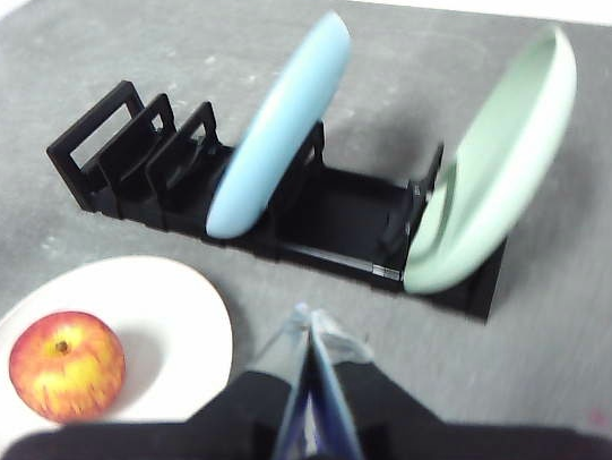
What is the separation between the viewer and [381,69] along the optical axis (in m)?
0.627

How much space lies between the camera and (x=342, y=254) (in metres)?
0.437

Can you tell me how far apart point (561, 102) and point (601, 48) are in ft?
1.388

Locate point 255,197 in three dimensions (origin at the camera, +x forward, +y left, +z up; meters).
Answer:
(0.350, 0.035, 0.022)

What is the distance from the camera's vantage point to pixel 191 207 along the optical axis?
0.490 metres

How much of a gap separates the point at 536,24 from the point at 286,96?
1.635 feet

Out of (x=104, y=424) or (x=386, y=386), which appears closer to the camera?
(x=104, y=424)

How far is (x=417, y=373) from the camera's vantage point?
366 millimetres

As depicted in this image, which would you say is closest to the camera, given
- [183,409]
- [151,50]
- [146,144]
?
[183,409]

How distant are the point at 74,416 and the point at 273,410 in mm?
304

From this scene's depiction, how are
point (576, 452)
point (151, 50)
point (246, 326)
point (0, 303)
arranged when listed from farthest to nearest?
point (151, 50), point (0, 303), point (246, 326), point (576, 452)

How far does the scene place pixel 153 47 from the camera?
0.730 metres

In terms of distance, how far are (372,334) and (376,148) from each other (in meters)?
0.219

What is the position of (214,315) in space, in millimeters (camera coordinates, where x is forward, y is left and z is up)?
(393, 70, -66)

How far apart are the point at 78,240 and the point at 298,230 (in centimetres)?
21.4

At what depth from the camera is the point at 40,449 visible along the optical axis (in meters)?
0.054

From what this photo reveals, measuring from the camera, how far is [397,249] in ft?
1.336

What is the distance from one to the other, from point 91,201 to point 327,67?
0.295 m

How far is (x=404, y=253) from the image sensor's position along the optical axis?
0.400 meters

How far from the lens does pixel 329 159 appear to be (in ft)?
1.744

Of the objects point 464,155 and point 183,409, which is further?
point 464,155

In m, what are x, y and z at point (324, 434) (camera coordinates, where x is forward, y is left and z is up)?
(0.105, -0.004, -0.042)

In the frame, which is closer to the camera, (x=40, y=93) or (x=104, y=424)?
(x=104, y=424)
